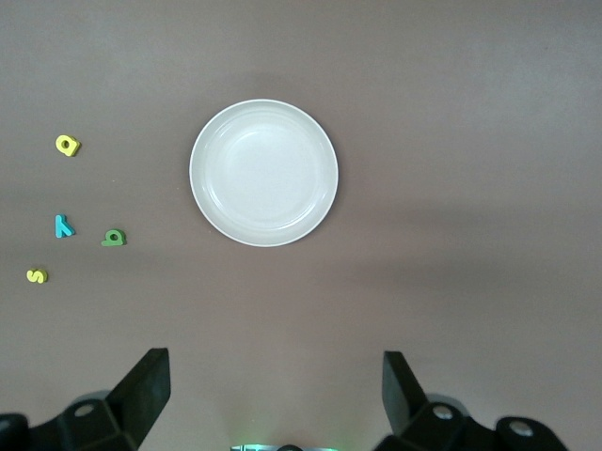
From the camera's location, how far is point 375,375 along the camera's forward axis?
1.991 feet

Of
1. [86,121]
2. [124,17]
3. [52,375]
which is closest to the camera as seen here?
[124,17]

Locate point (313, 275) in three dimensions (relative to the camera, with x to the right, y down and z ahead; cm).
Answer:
(1.6, 7.4, 55.5)

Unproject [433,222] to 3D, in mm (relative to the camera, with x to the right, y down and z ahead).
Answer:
(190, -7, 532)

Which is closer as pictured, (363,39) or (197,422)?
(363,39)

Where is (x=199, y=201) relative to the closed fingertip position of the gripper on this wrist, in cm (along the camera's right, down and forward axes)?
(-13.2, -9.5, 33.8)

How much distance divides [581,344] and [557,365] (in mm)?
51

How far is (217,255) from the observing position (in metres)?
0.546

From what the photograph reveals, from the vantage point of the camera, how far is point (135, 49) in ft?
1.526

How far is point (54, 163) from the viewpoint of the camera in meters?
0.506

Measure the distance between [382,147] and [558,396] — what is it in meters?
0.531

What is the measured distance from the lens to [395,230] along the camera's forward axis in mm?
535

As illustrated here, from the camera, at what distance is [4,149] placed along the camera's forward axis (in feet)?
1.640

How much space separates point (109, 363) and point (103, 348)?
29mm

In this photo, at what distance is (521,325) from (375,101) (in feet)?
1.392

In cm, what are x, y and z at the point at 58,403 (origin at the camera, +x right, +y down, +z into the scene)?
(-42.2, 30.5, 62.3)

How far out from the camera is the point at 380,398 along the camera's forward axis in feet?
2.036

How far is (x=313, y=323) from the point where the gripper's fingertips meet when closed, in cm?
42.6

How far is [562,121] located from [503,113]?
0.084 meters

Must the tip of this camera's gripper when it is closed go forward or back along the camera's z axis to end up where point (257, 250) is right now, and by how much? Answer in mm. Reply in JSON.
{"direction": "forward", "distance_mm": 380}

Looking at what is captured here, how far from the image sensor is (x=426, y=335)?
0.585 m

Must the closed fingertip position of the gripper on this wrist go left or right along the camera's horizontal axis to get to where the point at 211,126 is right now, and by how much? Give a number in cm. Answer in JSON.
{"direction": "left", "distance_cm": 10.9}

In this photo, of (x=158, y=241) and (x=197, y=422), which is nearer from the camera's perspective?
(x=158, y=241)

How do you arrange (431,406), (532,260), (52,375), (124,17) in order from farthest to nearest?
1. (52,375)
2. (532,260)
3. (124,17)
4. (431,406)

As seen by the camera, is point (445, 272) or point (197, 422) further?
point (197, 422)

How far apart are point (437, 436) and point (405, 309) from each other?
0.499 metres

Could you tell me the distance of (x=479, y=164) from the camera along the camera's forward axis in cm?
50.9
